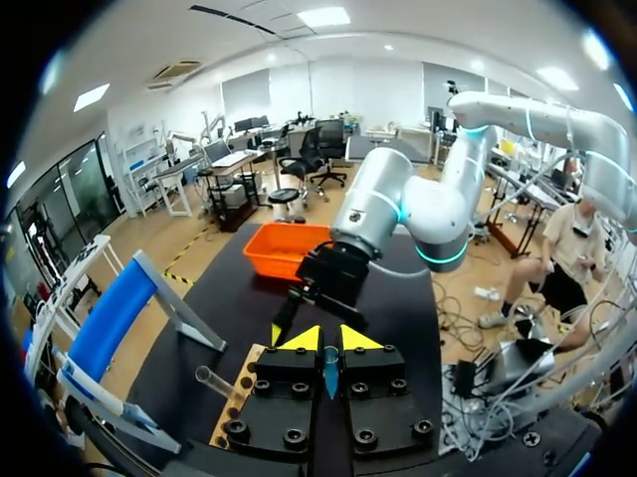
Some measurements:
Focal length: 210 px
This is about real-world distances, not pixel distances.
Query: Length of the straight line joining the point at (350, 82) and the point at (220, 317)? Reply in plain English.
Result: Taking depth into account, the point at (350, 82) and the point at (220, 317) are 5123 millimeters apart.
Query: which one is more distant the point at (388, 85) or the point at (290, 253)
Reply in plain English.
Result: Of the point at (388, 85) and the point at (290, 253), the one with the larger depth is the point at (388, 85).
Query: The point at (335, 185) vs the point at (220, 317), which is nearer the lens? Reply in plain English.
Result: Comparing how far the point at (335, 185) and the point at (220, 317) are from the camera, the nearer is the point at (220, 317).
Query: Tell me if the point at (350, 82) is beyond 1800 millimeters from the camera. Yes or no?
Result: yes
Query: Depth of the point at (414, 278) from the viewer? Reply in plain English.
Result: From the lens, the point at (414, 278) is about 552 millimeters away.
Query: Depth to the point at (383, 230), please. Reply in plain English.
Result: The depth of the point at (383, 230) is 304 millimeters.
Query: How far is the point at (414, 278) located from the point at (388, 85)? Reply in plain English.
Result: The 3D distance between the point at (414, 278) and the point at (388, 85) comes to 4895 millimeters.
